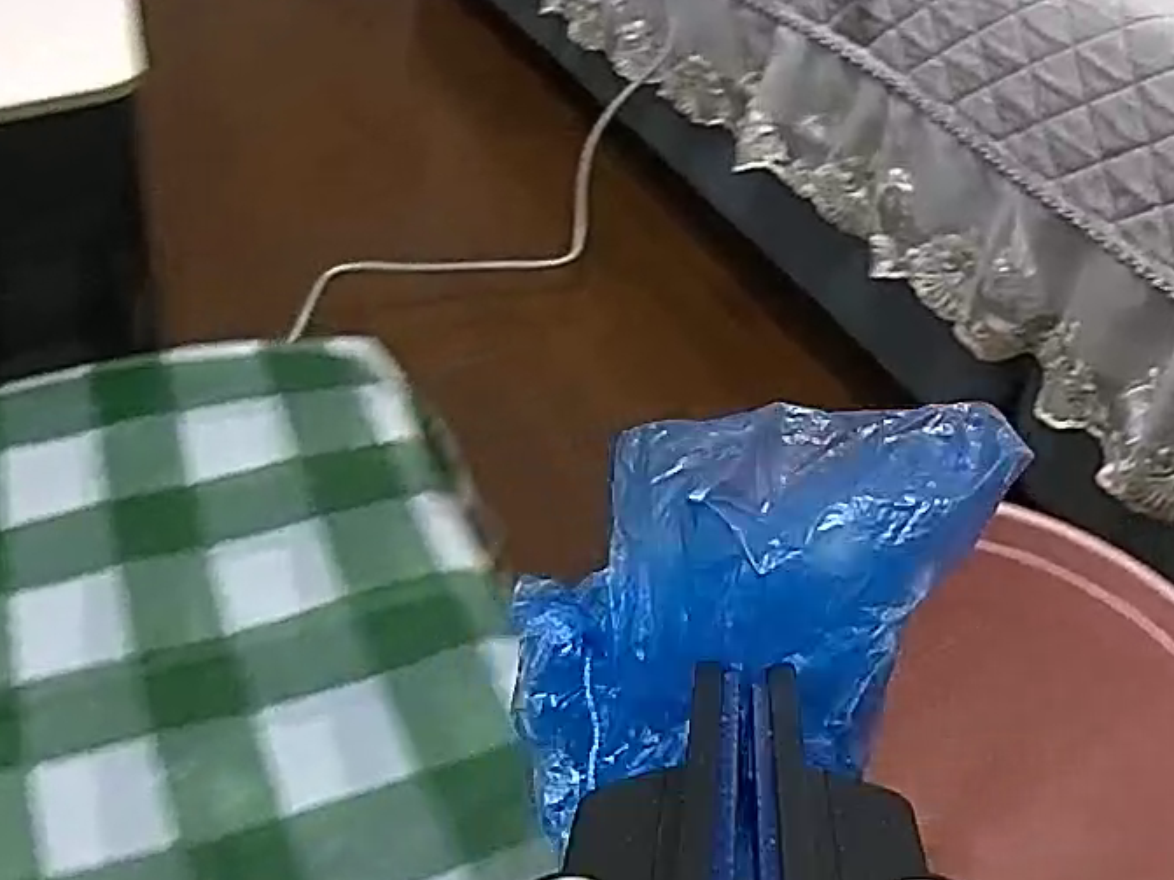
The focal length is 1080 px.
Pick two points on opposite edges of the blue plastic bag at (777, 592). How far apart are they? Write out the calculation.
Actual size: about 5.8 cm
Endpoints: (521, 651), (968, 549)
Size in the image = sqrt((968 - 521)^2 + (651 - 549)^2) = 458 px
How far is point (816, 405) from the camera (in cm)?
88.8
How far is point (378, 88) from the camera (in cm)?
125.1
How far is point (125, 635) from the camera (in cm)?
24.1
